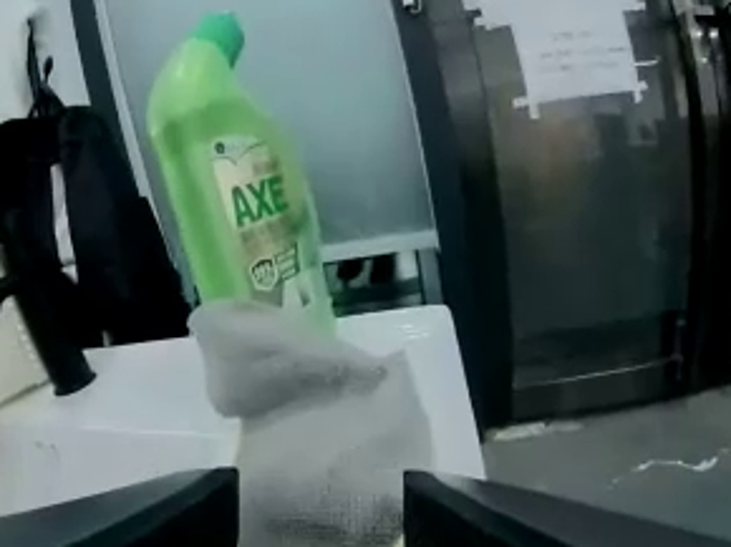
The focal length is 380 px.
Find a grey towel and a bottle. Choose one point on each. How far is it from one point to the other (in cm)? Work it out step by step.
Grey towel: at (260, 351), depth ≈ 17.6 cm
Bottle: at (233, 175), depth ≈ 18.2 cm
Difference in the image plane ≈ 8.7 cm
Depth difference = 18.2 - 17.6 = 0.6 cm
Distance = √(difference in the image plane² + depth difference²) = √(8.7² + 0.6²) = 8.7 cm
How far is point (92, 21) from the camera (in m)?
0.975
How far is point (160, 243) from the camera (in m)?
0.656
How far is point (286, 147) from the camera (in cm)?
20.8
